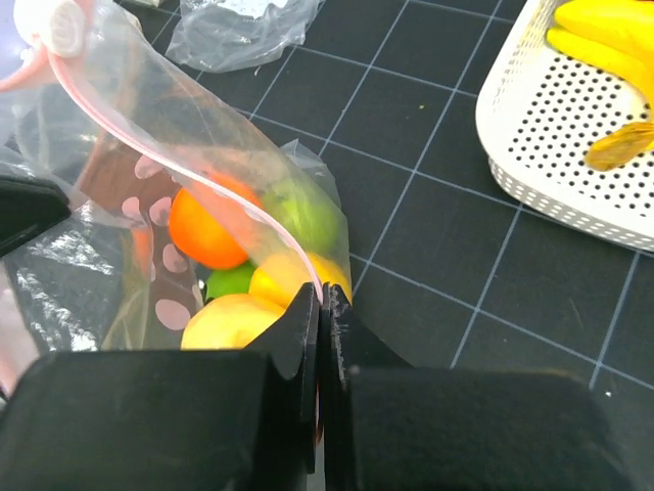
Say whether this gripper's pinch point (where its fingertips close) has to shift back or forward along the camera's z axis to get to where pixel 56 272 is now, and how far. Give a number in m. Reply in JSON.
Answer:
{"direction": "forward", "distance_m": 0.019}

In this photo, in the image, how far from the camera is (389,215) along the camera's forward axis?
1.333ft

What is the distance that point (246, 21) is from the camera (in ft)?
1.665

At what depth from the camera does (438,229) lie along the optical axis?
392 millimetres

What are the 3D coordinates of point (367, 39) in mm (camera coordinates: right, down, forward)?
(47, -249, 483)

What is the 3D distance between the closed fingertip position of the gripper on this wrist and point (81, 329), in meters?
0.112

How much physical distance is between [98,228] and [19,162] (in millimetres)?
39

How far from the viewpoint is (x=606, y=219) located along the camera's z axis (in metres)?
0.281

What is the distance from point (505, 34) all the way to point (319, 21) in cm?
22.4

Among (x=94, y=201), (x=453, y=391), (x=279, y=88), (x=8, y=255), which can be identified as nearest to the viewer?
(x=453, y=391)

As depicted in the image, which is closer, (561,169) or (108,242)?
(108,242)

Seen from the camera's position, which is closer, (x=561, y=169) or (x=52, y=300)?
(x=52, y=300)

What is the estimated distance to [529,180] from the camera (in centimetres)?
30.1

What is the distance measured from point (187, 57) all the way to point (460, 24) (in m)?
0.339

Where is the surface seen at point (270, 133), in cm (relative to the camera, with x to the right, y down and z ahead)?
(-6.8, -13.0, 46.6)

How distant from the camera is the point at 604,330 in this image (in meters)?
0.336

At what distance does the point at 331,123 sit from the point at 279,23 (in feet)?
0.495

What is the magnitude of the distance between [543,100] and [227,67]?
14.46 inches

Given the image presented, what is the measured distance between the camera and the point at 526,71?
405 millimetres

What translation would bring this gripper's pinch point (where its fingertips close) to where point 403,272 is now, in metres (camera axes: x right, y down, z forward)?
(0.075, 0.009, 0.236)

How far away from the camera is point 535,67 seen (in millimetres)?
415

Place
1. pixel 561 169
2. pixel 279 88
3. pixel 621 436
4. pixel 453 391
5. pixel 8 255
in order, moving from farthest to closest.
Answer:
pixel 279 88 → pixel 561 169 → pixel 621 436 → pixel 8 255 → pixel 453 391

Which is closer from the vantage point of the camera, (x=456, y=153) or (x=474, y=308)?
(x=474, y=308)

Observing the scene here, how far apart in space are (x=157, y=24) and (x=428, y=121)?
410mm

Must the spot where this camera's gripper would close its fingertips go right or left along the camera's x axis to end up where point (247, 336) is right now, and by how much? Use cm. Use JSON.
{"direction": "left", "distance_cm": 4.1}

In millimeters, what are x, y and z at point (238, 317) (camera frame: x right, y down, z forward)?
(-51, 41, 225)

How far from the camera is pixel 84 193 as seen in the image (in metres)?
0.175
